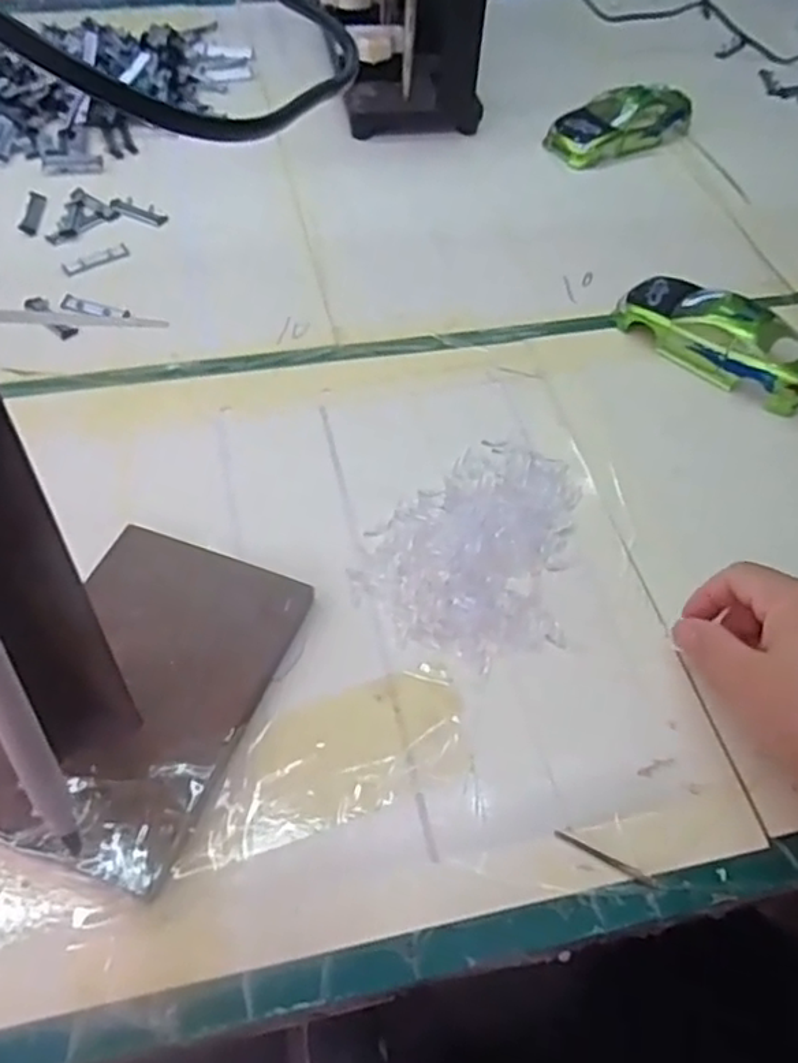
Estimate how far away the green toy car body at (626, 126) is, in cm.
67.3
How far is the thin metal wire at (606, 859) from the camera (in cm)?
32.5
